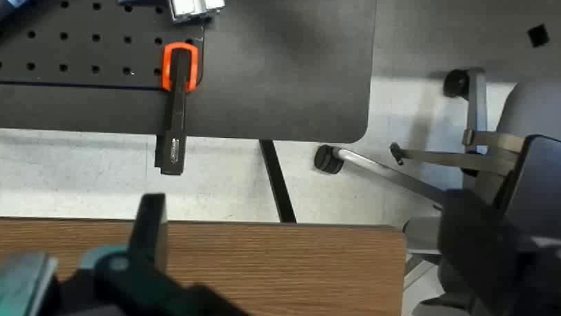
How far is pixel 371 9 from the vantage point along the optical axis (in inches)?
21.25

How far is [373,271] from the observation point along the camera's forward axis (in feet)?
1.882

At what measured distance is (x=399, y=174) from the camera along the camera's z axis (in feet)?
4.175

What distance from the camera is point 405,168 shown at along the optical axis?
4.536 ft

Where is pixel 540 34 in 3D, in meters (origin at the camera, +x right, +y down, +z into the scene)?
(0.683, -0.329, 1.436)

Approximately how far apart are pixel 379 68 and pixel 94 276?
4.204 feet

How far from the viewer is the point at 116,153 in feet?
3.839

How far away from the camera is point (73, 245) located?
48.7cm

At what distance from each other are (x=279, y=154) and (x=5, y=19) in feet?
2.975

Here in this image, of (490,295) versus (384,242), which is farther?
(384,242)

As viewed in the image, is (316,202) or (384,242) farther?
(316,202)

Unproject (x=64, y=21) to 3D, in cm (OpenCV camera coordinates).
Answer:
(-20.1, -12.7, 45.4)

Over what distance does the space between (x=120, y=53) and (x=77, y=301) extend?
0.402 m

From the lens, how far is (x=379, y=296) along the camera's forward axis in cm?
57.7

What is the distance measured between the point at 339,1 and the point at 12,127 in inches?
13.70

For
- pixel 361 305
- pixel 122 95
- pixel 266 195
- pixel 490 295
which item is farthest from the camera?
pixel 266 195

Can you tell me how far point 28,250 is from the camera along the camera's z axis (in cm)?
47.6

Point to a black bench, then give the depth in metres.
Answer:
(289,78), 0.524 metres
